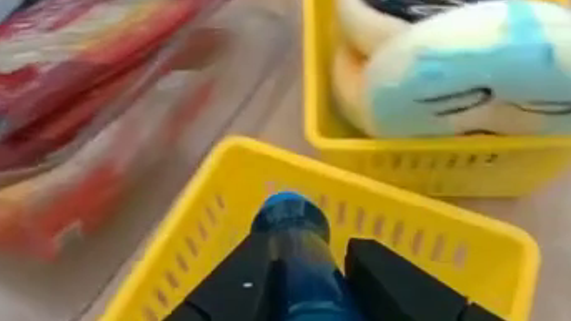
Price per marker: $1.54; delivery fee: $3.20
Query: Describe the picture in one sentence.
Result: A black gripper holds a blue-topped object over a yellow slotted basket, with another yellow basket holding soft-looking items and some red plastic packaging nearby.
Query: Using depth, how far is pixel column 225, row 97 from the point located at column 471, row 248?
Result: 6.0 in
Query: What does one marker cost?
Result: $1.54
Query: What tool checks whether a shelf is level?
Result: A spirit level
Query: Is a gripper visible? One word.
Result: Yes
